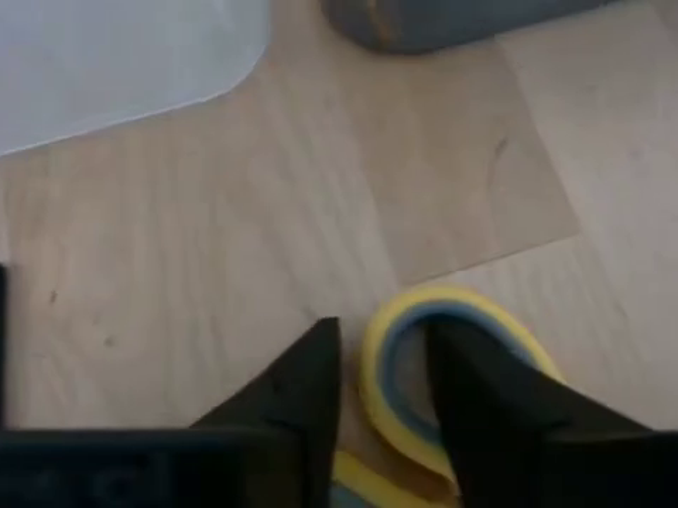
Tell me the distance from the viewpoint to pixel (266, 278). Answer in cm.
Roughly 7.8 cm.
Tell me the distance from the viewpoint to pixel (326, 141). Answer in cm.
Roughly 8.1 cm.
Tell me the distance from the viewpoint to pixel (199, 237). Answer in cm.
Roughly 7.9 cm.
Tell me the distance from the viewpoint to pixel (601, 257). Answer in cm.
Roughly 8.0 cm.
